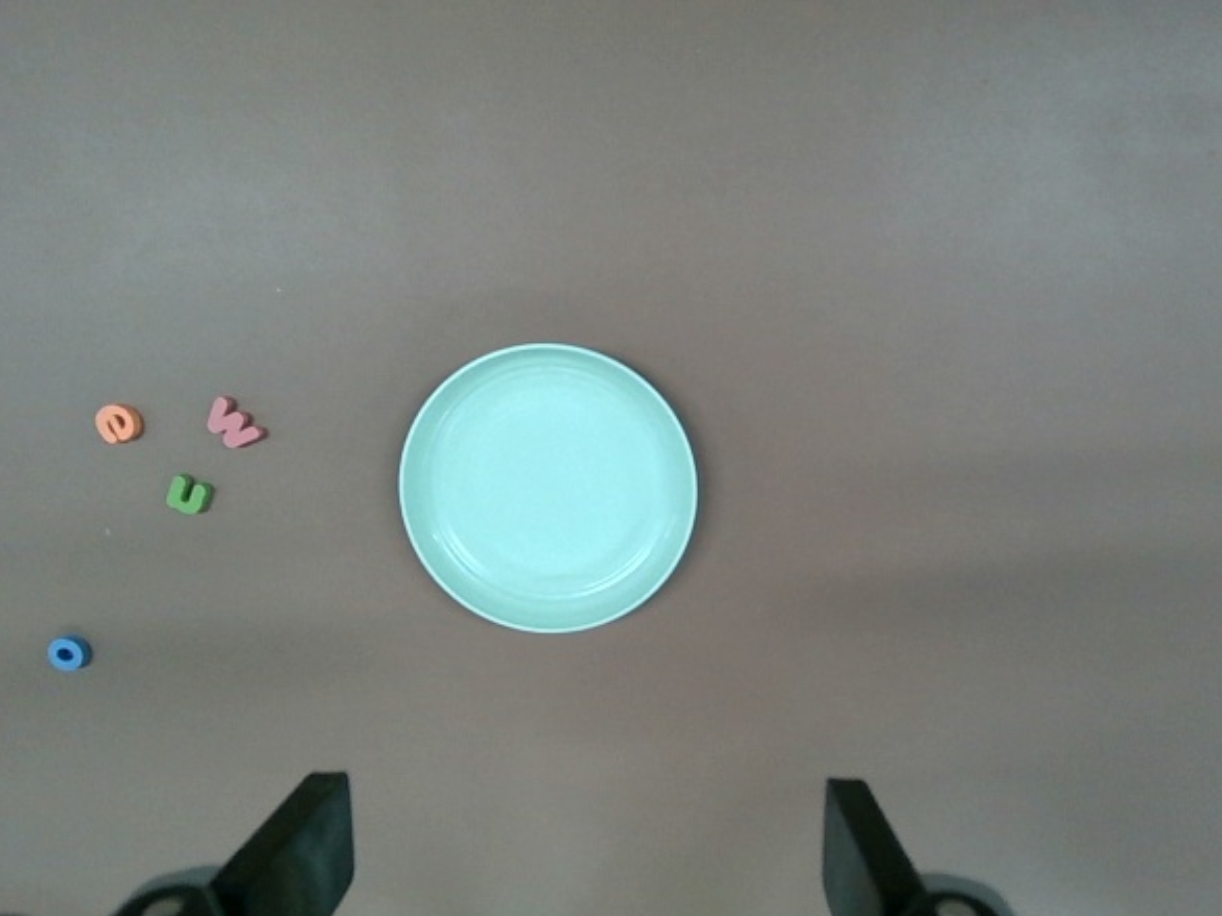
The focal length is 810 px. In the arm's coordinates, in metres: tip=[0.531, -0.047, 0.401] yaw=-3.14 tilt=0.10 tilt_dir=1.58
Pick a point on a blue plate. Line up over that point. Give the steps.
Blue plate: at (548, 479)
Going straight down, the gripper lands at: (626, 466)
Offset right in the picture ≈ -0.054 m
Offset up in the picture ≈ -0.009 m
Picture right, in the arm's axes = (cos(yaw), sin(yaw)) = (cos(-3.14), sin(-3.14)) = (-1.000, -0.002)
Picture up, in the arm's axes = (-sin(yaw), cos(yaw)) = (0.002, -1.000)
Move = offset right × picture right + offset up × picture up = -0.054 × (-1.000, -0.002) + (-0.009) × (0.002, -1.000) = (0.054, 0.009) m
Goal = tip + move = (0.531, -0.047) + (0.054, 0.009) = (0.585, -0.038) m
Length of the move = √(0.054² + 0.009²) = 0.055 m
Lined up before moving (within 0.02 m)? 0.055 ≥ 0.02, so no
